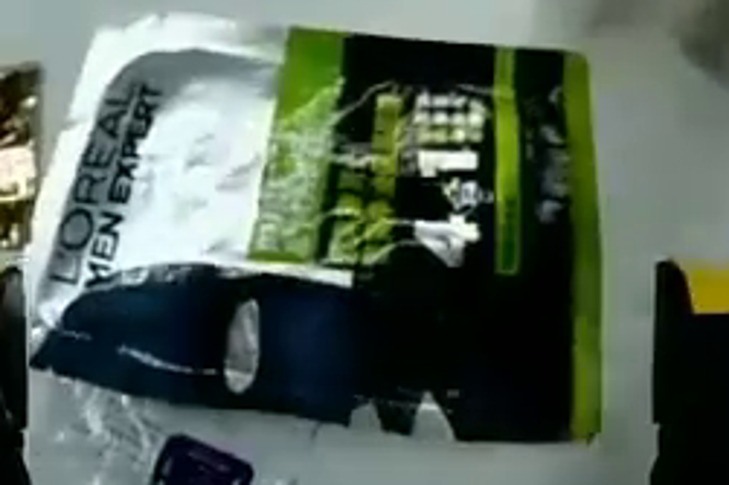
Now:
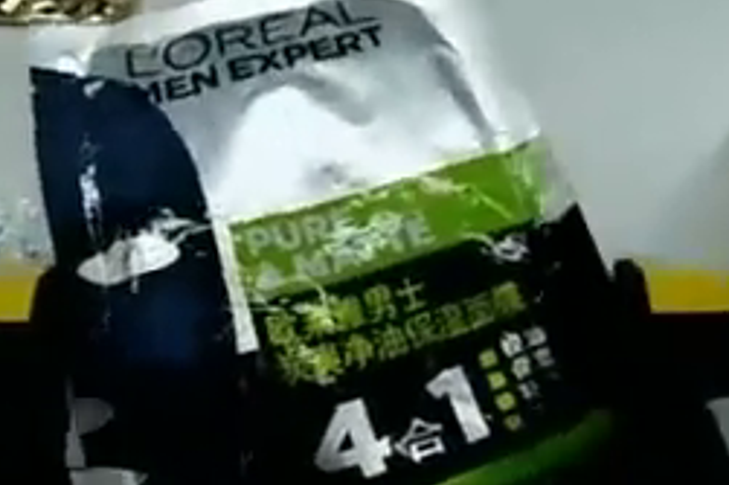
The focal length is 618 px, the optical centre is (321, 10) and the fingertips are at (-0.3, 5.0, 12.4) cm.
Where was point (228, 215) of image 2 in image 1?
[238, 254]
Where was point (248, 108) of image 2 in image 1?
[156, 205]
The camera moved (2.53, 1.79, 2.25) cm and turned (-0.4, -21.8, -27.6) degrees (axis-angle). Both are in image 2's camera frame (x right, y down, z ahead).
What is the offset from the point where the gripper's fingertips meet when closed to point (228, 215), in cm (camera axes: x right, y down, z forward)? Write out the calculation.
In image 1: (238, 254)
Lens distortion: too large to triangulate
Depth by eye ≈ 12.8 cm
Right of the camera ≈ -2.0 cm
Down from the camera ≈ 4.4 cm
Offset = (right, down, depth) − fingertips = (-2.0, 4.4, 12.8) − (-0.3, 5.0, 12.4) = (-1.7, -0.6, 0.4) cm
Would the fingertips close on that exact spot? yes
